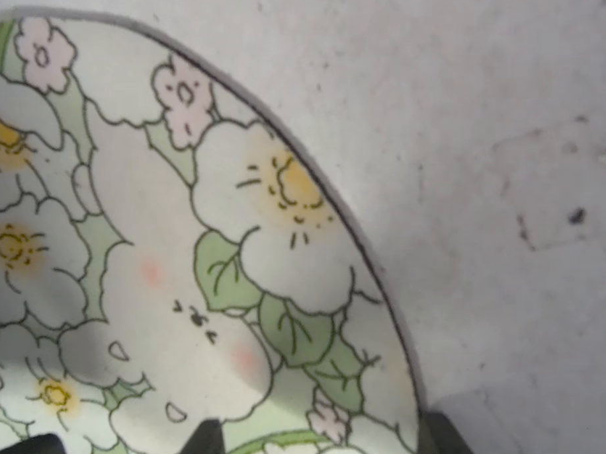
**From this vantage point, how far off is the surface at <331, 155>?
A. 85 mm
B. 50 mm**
A. 85 mm

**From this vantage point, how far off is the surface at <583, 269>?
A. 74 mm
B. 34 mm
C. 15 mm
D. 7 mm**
A. 74 mm

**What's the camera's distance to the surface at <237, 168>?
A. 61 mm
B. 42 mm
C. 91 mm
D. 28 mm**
C. 91 mm

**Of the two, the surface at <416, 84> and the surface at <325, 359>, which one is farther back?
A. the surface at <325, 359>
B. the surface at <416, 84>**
A. the surface at <325, 359>

